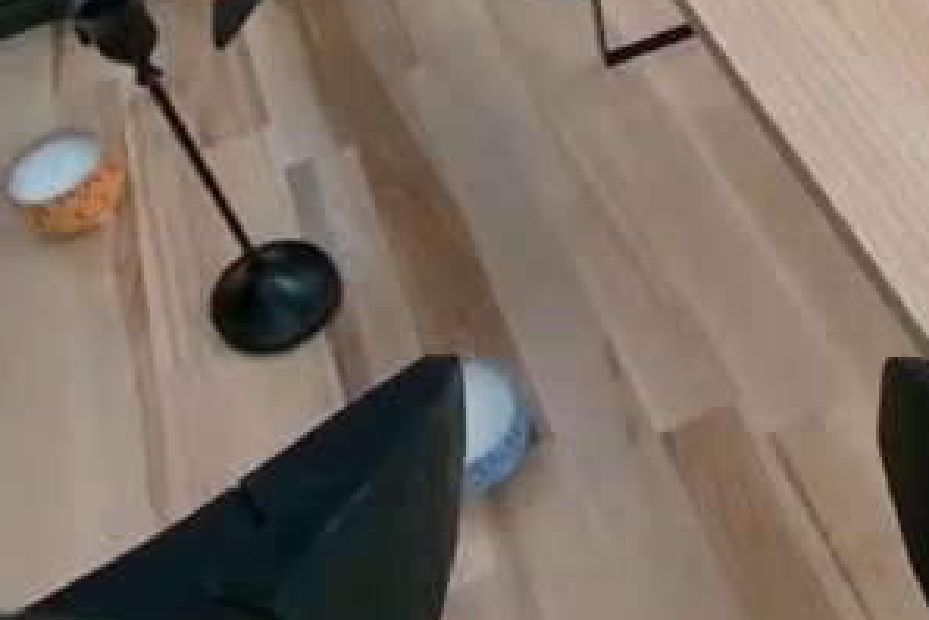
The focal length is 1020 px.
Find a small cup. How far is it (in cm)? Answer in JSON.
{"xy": [64, 176], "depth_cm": 57.8}
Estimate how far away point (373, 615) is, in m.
0.074
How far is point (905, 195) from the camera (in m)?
0.362
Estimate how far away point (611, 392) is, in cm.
49.5
